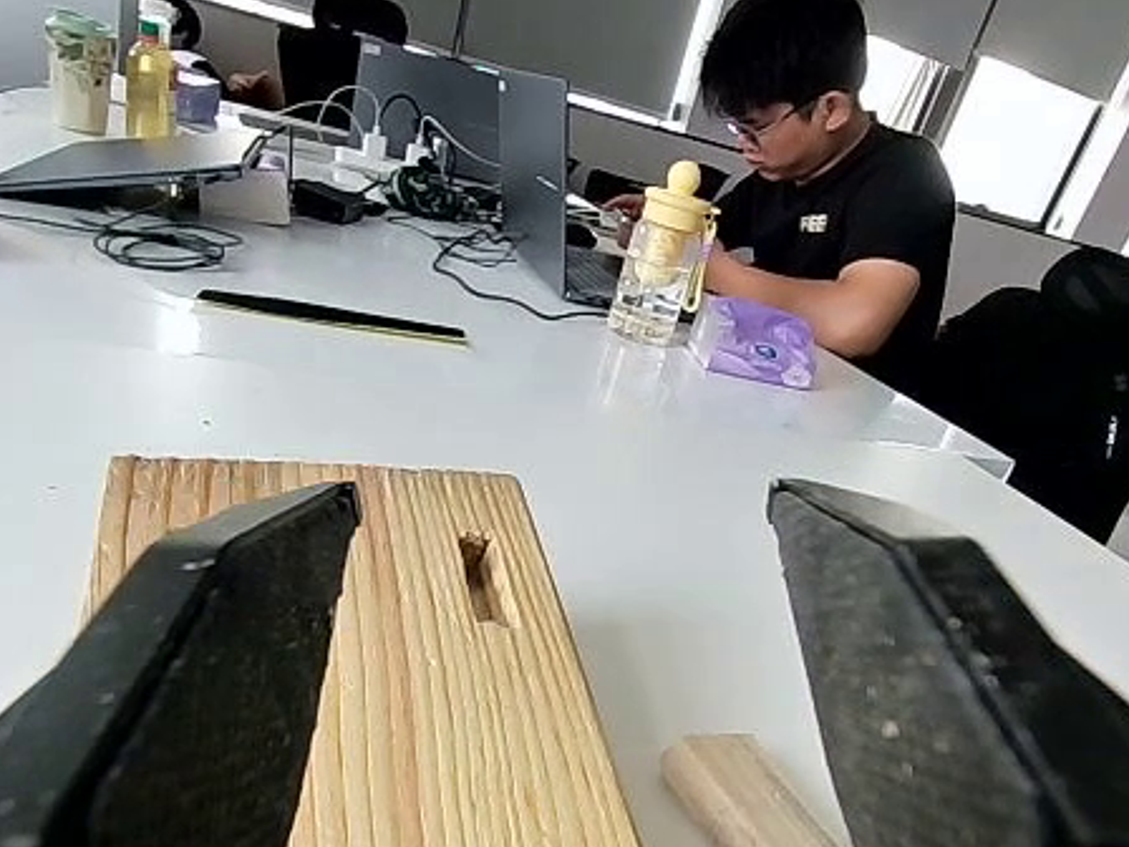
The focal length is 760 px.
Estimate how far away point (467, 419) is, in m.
0.526
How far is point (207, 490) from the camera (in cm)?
22.6
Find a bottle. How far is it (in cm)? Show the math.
Position in the image: (659, 283)
Endpoints: (644, 340), (695, 164)
Span in pixels = sqrt((695 - 644)^2 + (340 - 164)^2) = 183 px
Real span ≈ 18.2 cm
Depth = focal length * real span / span in pixels = 760 * 18.2 / 183 = 75.6 cm
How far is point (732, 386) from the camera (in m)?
0.763
